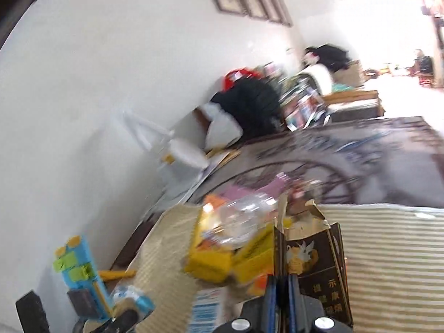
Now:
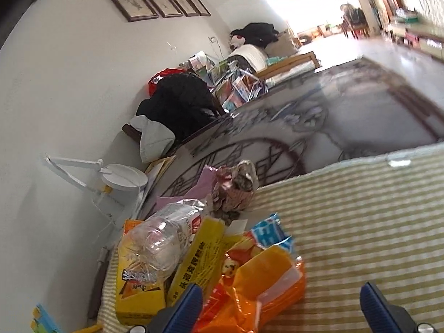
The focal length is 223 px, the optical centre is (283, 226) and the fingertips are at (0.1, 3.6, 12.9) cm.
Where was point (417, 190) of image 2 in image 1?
[431, 237]
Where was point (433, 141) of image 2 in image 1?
out of view
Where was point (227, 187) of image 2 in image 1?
[297, 197]
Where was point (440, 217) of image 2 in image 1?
[441, 258]
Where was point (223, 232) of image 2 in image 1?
[289, 228]
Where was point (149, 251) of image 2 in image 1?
[233, 224]
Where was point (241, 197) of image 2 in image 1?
[306, 207]
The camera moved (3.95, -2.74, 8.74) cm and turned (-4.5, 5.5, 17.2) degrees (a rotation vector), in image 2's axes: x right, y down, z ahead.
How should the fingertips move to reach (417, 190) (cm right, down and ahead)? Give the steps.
In image 1: (431, 237)
Lens distortion: too large to triangulate
Depth by eye ≈ 19.3 cm
Right of the camera ≈ 13.5 cm
Down from the camera ≈ -3.6 cm
From the fingertips = (right, down, depth) − fingertips = (13.5, -3.6, 19.3) − (0.1, 3.6, 12.9) = (13.4, -7.2, 6.4) cm
Between the fingers? no
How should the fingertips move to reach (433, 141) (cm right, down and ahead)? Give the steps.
In image 1: out of view, so can't triangulate
Depth by eye ≈ 21.6 cm
Right of the camera ≈ 18.7 cm
Down from the camera ≈ -10.5 cm
From the fingertips = (right, down, depth) − fingertips = (18.7, -10.5, 21.6) − (0.1, 3.6, 12.9) = (18.6, -14.1, 8.7) cm
Between the fingers? no
